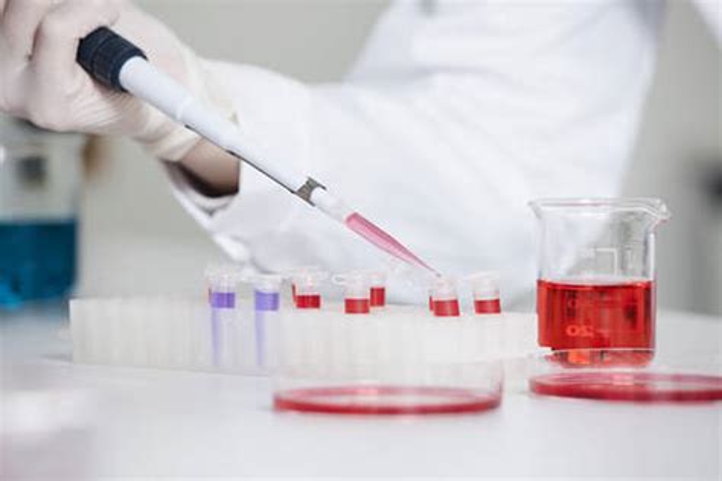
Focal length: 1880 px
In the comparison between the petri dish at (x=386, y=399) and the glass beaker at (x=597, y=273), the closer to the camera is the petri dish.
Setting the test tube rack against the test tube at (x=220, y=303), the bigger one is the test tube rack.
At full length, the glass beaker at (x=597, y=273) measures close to seven centimetres.
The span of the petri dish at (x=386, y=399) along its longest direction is eight centimetres.
